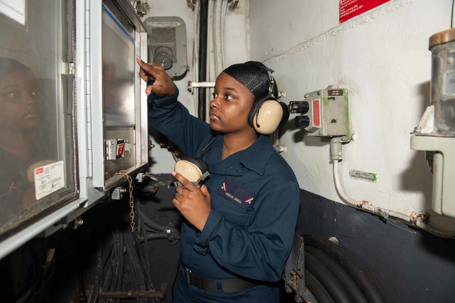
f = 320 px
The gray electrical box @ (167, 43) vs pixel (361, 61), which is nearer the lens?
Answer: Pixel (361, 61).
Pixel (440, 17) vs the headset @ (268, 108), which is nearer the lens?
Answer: Pixel (440, 17).
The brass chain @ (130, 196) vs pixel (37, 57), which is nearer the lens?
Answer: Pixel (37, 57).
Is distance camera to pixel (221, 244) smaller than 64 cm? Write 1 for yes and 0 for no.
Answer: 0
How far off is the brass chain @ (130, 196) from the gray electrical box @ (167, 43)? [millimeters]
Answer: Approx. 825 mm.
